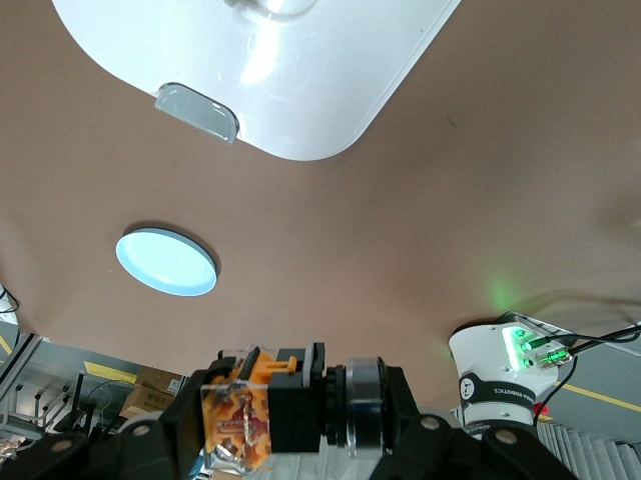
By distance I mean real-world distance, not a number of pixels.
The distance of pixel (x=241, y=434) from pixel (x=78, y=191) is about 63.3cm.
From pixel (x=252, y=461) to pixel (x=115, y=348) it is 114.3cm.
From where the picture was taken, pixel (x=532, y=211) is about 53.1cm away.
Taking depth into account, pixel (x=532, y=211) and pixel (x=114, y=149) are 59.3cm apart.
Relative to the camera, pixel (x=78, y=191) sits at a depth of 62.6cm.
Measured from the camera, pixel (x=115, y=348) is 109.9cm away.
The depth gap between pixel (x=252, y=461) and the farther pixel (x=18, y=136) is 42.1cm.
